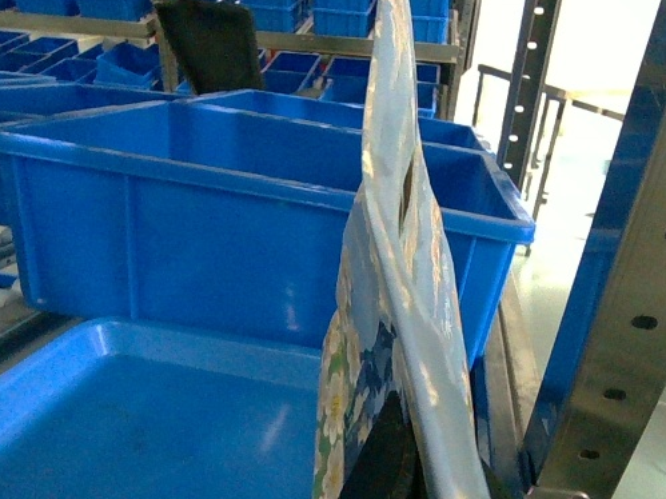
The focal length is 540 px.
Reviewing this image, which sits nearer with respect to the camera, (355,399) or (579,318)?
(355,399)

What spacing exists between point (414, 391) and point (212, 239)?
1.261 feet

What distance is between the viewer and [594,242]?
0.920ft

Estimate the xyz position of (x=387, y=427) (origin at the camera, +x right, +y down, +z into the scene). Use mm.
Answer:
(8, 27, 80)

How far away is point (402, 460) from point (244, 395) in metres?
0.39

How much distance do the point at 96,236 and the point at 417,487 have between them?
1.470 feet

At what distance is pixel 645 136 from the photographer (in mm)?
230

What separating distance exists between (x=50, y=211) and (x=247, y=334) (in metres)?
0.20

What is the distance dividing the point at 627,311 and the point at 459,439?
22.2 cm

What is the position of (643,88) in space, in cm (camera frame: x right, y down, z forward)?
(13.9, -7.2, 23.8)

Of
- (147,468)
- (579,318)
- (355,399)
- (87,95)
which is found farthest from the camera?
(87,95)

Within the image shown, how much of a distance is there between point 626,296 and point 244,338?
1.050 feet

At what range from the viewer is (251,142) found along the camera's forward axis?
2.527 feet

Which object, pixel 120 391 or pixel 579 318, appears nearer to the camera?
pixel 579 318

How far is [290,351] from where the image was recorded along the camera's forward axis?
46.4 cm

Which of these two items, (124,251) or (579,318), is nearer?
(579,318)

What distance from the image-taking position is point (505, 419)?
0.41m

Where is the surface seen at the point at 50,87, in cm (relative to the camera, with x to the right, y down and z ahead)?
(-49.9, -28.5, 99.4)

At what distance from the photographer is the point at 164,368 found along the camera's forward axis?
47.2cm

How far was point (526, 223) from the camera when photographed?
0.42 metres

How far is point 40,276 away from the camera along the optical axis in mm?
500

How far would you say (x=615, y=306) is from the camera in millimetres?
257

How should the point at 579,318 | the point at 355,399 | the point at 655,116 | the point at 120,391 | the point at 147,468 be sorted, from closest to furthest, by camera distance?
the point at 355,399 < the point at 655,116 < the point at 579,318 < the point at 147,468 < the point at 120,391
